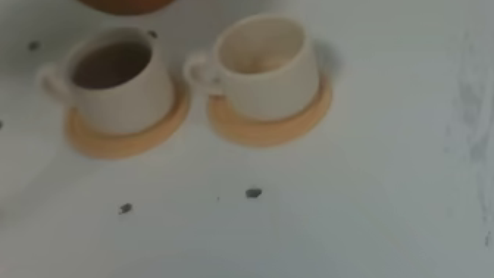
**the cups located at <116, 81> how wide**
0.055 m

